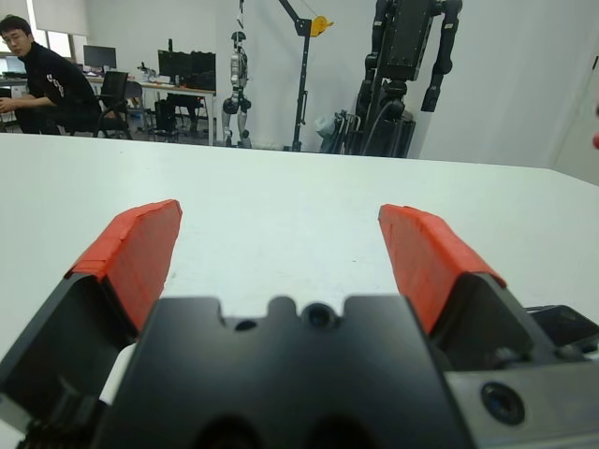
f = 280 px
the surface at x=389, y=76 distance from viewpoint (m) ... 1.66
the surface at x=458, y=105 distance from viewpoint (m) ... 2.21
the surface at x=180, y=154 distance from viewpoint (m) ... 0.47
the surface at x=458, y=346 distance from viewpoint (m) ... 0.08
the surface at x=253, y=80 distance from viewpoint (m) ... 2.98
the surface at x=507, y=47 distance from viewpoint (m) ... 1.99
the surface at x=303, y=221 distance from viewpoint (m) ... 0.30
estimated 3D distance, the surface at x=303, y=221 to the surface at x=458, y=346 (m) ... 0.23
